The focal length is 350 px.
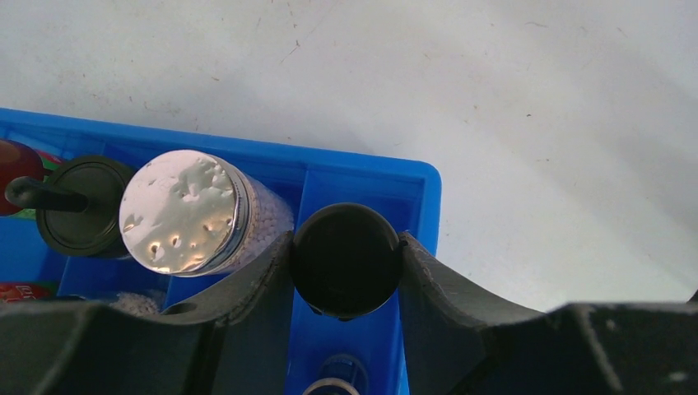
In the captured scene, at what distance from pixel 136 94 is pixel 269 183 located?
7.14 inches

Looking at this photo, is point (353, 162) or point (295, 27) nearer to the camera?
point (353, 162)

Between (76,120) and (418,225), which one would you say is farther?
(76,120)

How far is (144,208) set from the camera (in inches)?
6.22

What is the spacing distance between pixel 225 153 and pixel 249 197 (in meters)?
0.09

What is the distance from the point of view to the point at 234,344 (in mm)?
65

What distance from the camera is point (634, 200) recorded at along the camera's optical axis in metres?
0.29

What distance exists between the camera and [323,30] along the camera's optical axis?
34.8 cm

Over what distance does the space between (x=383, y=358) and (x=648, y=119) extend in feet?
0.99

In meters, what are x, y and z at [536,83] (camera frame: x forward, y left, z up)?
(0.316, -0.167, 0.103)

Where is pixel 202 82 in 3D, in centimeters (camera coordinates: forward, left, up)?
(34.9, 14.7, 11.5)

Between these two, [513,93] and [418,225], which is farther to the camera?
[513,93]

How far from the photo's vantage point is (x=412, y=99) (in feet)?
1.06

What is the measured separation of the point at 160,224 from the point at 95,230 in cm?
7.8

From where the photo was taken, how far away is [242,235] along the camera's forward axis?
163mm

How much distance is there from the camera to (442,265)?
0.339 feet

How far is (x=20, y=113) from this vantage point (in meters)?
0.26
